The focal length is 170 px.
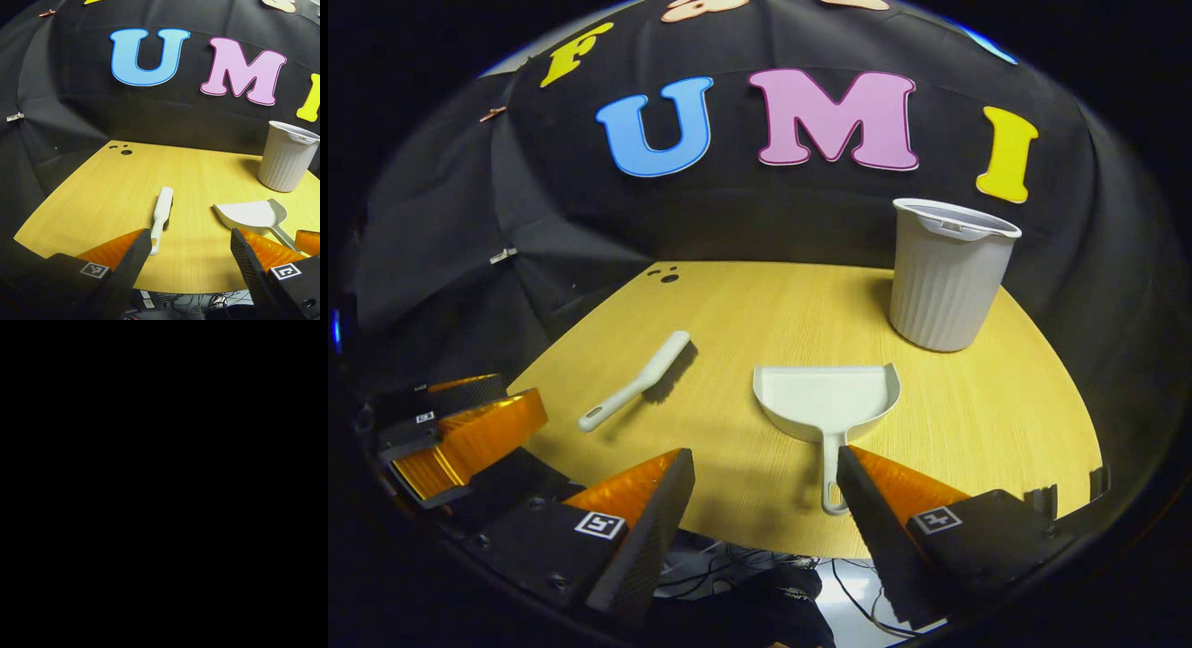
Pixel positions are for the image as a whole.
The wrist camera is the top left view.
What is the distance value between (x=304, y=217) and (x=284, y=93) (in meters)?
0.515

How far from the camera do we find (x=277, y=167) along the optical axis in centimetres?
39.4

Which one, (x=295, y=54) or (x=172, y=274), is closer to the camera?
(x=172, y=274)

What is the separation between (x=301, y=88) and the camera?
0.431m

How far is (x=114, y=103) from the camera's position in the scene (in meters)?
0.603

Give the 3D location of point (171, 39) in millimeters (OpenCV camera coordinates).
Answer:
(17, -466, 432)

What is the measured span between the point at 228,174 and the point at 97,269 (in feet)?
1.658

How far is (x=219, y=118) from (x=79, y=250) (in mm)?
620

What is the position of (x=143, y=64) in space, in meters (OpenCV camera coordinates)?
(-0.074, -0.373, 0.491)

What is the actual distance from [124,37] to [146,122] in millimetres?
398

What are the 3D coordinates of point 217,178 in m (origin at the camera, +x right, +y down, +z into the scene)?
(0.173, 0.065, 0.480)

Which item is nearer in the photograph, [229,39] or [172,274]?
[172,274]

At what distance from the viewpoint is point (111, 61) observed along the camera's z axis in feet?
1.643

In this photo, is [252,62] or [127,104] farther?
[127,104]

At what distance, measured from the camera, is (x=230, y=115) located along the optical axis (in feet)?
1.858

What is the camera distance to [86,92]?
58.8 cm

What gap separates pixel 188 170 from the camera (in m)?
0.514

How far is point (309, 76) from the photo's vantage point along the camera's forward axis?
15.26 inches

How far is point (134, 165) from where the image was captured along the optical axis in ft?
1.709

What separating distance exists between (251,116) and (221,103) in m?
0.132

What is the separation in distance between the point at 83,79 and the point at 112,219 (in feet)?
1.949
